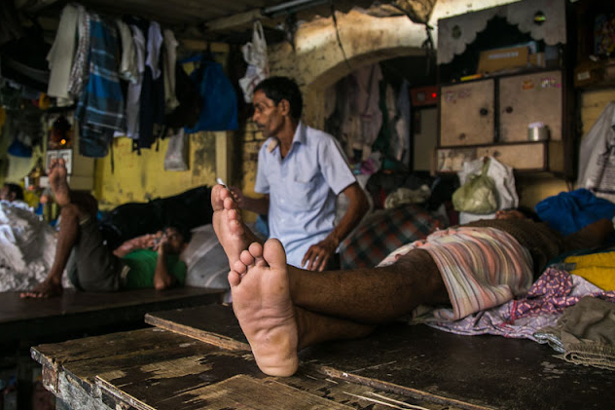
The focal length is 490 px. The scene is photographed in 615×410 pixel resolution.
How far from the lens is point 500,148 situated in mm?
3822

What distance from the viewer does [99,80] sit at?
381 centimetres

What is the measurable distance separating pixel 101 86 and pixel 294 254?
7.47ft

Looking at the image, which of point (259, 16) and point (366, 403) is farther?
point (259, 16)

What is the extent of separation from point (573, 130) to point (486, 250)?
2.43m

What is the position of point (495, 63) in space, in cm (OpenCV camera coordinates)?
(152, -114, 396)

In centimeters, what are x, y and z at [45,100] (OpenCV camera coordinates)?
(-295, -117, 552)

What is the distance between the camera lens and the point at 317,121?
5.15m

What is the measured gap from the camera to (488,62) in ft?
13.1

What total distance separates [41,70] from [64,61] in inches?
19.3

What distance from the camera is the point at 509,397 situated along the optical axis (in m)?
1.09

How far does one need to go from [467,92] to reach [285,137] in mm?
1995

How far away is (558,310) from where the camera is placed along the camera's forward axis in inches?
72.3

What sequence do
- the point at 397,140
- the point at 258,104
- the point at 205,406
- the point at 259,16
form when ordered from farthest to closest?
the point at 397,140 → the point at 259,16 → the point at 258,104 → the point at 205,406

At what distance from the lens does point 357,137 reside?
20.5 ft

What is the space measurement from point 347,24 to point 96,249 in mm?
3028

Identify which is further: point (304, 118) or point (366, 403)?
point (304, 118)

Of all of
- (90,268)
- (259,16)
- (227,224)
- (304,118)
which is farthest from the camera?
(304,118)

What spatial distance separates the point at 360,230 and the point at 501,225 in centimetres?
169

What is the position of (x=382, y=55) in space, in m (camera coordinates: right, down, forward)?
(0.71, -1.42, 4.65)

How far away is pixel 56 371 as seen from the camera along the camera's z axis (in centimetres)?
138

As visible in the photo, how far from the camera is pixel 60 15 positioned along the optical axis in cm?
385
